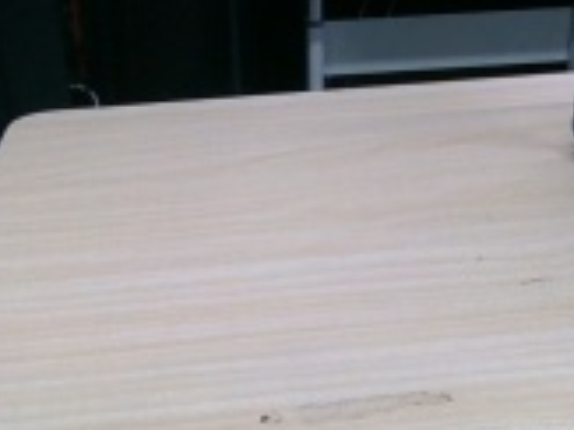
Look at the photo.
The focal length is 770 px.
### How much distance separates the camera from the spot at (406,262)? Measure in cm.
30.9

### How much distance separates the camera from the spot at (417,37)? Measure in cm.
198.7

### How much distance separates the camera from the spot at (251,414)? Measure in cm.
23.1

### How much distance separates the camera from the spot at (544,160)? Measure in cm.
39.9

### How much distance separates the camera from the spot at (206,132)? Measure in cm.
44.7

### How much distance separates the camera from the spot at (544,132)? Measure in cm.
43.6

